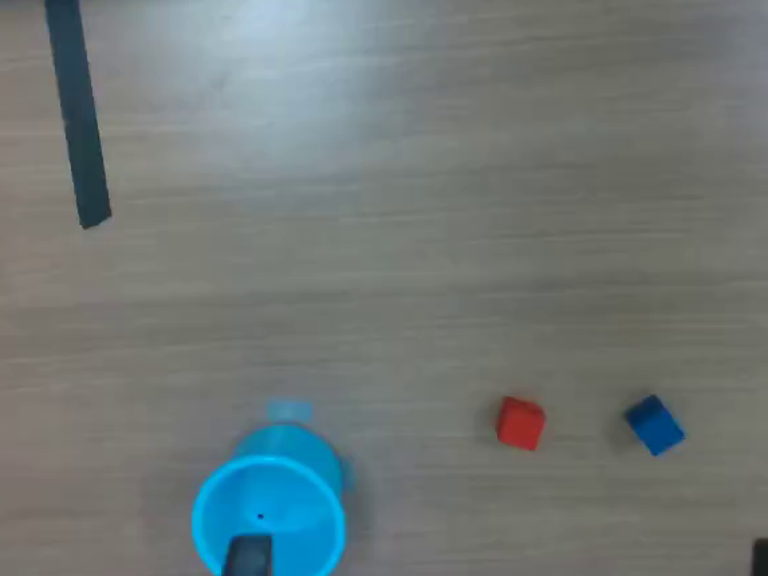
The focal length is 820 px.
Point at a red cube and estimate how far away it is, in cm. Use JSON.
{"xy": [522, 423], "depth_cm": 54.9}
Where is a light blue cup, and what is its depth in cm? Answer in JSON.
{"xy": [271, 520], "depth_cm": 59.9}
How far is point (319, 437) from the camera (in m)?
0.591
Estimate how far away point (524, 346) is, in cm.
56.4
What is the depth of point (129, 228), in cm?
57.0
